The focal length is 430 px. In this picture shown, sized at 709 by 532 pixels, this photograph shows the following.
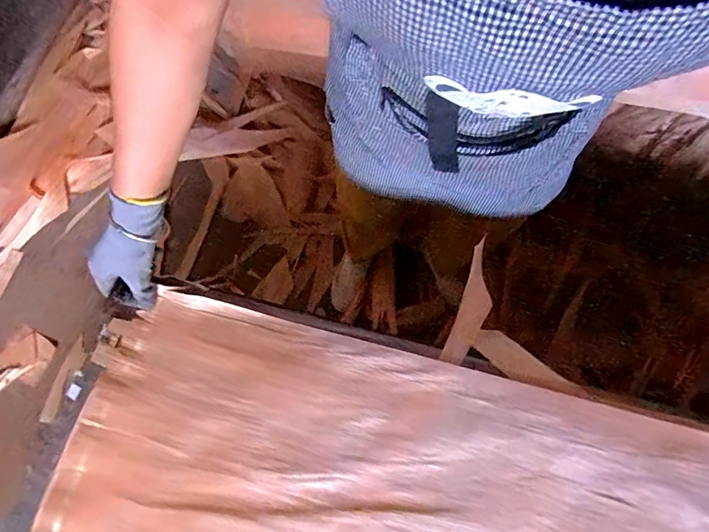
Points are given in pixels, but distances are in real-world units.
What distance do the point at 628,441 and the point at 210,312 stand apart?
1.655ft

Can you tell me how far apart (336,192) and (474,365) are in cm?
91.7

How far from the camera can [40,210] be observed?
1360mm

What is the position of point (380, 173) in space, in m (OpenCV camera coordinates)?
(0.041, -0.147, 0.677)

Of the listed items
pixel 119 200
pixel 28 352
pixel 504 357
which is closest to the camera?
pixel 119 200

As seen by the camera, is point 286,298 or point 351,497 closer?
point 351,497

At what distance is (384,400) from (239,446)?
165 mm

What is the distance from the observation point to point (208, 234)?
1354 millimetres

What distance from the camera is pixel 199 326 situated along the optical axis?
514 mm

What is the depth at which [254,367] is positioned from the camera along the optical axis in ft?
1.653

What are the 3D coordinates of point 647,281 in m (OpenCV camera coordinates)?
(0.691, 0.037, 1.030)

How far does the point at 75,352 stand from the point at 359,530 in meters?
1.193

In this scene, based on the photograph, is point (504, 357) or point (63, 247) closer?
point (504, 357)

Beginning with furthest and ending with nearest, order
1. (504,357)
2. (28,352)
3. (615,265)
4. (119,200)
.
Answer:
1. (28,352)
2. (615,265)
3. (504,357)
4. (119,200)

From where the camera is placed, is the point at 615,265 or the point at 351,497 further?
the point at 615,265

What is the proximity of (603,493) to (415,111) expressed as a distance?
44.8 cm

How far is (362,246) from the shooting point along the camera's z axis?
1.309 meters

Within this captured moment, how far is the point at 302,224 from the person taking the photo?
1.339 meters

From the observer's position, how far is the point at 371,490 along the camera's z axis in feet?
1.483

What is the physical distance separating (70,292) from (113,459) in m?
1.110

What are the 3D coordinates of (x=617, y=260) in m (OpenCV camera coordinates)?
(0.661, -0.015, 1.097)

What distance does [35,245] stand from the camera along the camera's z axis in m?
1.356

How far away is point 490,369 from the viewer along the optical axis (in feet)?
1.710
